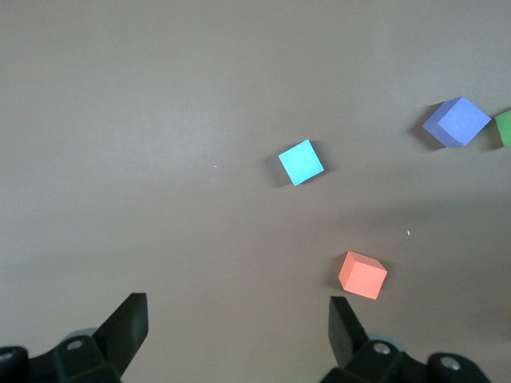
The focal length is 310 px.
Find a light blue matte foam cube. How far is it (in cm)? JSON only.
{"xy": [300, 161], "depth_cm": 54.0}
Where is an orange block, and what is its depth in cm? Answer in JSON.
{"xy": [362, 274], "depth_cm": 56.2}
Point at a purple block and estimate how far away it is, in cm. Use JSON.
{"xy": [458, 120], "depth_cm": 51.1}
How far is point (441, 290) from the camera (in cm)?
61.5
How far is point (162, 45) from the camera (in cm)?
58.6
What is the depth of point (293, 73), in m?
0.576
